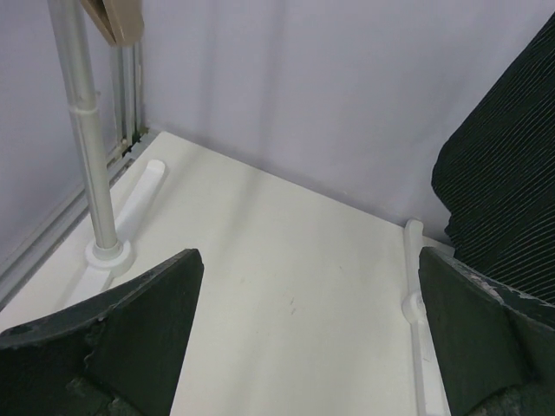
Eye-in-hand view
> If we drive the gripper forward 20 in, do the fingertips stop short of the point where they'd be even with the white rack post at (85, 130)?
No.
> Is your hand currently to the left of the white rack post at (85, 130)?
No.
